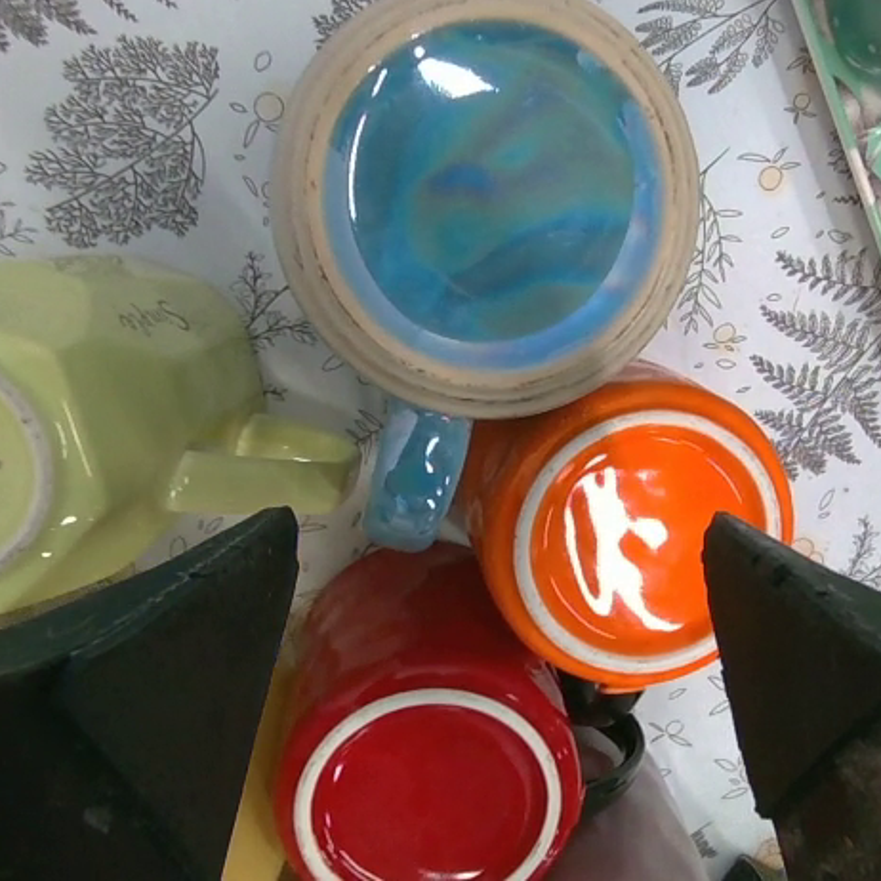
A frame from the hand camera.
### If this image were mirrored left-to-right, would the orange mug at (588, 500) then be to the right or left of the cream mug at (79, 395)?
left

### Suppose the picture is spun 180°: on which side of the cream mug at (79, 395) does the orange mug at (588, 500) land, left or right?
left

